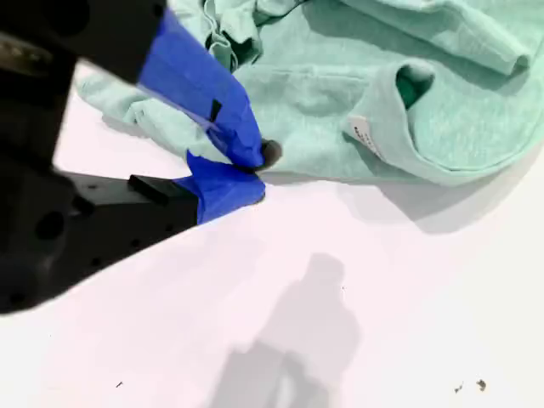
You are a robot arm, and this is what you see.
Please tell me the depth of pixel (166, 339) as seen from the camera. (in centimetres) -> It's about 19.1 cm away.
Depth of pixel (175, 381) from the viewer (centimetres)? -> About 18.0 cm.
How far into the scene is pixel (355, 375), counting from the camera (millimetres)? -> It's 149 mm away.
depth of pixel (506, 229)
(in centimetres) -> About 14.2 cm.
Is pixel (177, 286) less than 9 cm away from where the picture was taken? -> nope
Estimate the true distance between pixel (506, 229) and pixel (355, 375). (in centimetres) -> They're about 9.1 cm apart.
